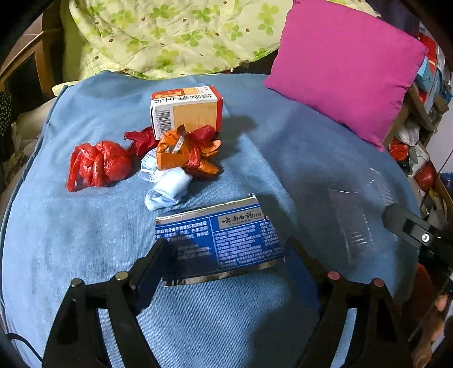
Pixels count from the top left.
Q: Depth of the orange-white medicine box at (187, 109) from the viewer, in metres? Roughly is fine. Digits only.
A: 0.17
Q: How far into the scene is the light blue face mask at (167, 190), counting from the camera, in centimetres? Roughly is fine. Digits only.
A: 15
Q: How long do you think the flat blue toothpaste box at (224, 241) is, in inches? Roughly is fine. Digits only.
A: 3
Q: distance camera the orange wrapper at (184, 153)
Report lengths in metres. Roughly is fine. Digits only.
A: 0.17
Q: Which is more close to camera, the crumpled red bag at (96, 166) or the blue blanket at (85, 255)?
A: blue blanket
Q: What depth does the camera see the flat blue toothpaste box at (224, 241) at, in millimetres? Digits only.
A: 118
